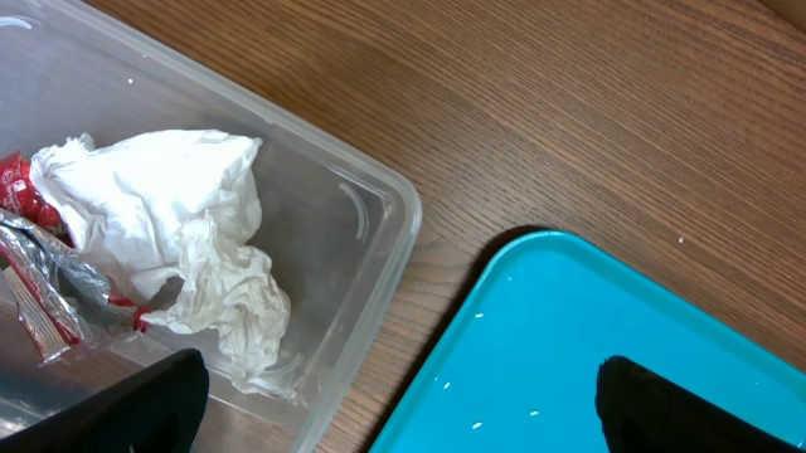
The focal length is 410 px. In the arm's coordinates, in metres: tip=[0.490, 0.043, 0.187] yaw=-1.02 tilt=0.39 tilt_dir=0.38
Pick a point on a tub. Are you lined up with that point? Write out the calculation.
Tub: pixel (379, 239)
Where the gripper would land: (388, 286)
Offset right in the picture ≈ -0.003 m
Offset up in the picture ≈ 0.012 m
Picture right, in the arm's axes = (cos(yaw), sin(yaw)) = (cos(-1.02), sin(-1.02)) = (0.523, -0.852)
Picture up, in the arm's axes = (-sin(yaw), cos(yaw)) = (0.852, 0.523)
Move = offset right × picture right + offset up × picture up = -0.003 × (0.523, -0.852) + 0.012 × (0.852, 0.523) = (0.009, 0.009) m
New position = tip + move = (0.490, 0.043) + (0.009, 0.009) = (0.499, 0.052) m
Length of the move = √(0.009² + 0.009²) = 0.013 m
Lined up (within 0.02 m)? 0.013 < 0.02, so yes
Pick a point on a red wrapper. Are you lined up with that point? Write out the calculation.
Red wrapper: pixel (19, 189)
Where the gripper would land: (388, 286)
Offset right in the picture ≈ -0.208 m
Offset up in the picture ≈ 0.043 m
Picture right, in the arm's axes = (cos(yaw), sin(yaw)) = (cos(-1.02), sin(-1.02)) = (0.523, -0.852)
Picture up, in the arm's axes = (-sin(yaw), cos(yaw)) = (0.852, 0.523)
Move = offset right × picture right + offset up × picture up = -0.208 × (0.523, -0.852) + 0.043 × (0.852, 0.523) = (-0.072, 0.200) m
New position = tip + move = (0.490, 0.043) + (-0.072, 0.200) = (0.418, 0.243) m
Length of the move = √((-0.072)² + 0.200²) = 0.213 m
Lined up (within 0.02 m)? 0.213 ≥ 0.02, so no
